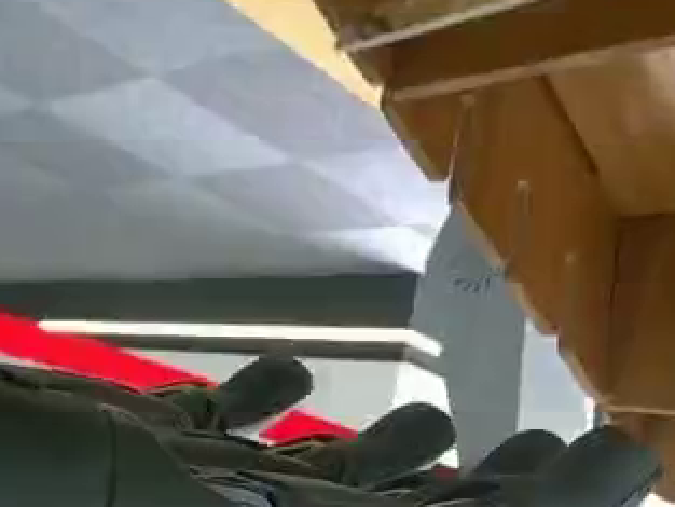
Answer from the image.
| range to the surface at x=635, y=354 (cm) | 22.6 |
| dist the surface at x=635, y=354 to the surface at x=671, y=240 (cm) | 3.2 |
| the surface at x=585, y=177 depth estimate (cm) | 23.2 |
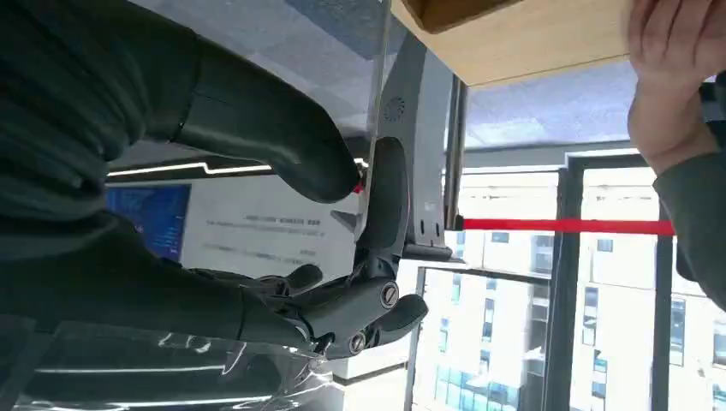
| range to the surface at x=287, y=74 (cm) | 233.6 |
| dist the surface at x=241, y=47 to the surface at x=287, y=74 (cm) | 34.9 |
| the surface at x=363, y=113 depth estimate (cm) | 287.4 |
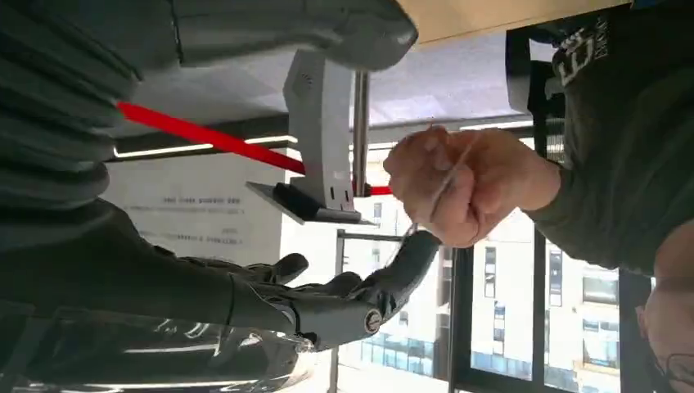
| range to the surface at x=503, y=122 (cm) | 307.2 |
| dist the surface at x=547, y=84 to the surface at x=455, y=124 (cm) | 226.4 |
| the surface at x=455, y=124 depth estimate (cm) | 325.2 |
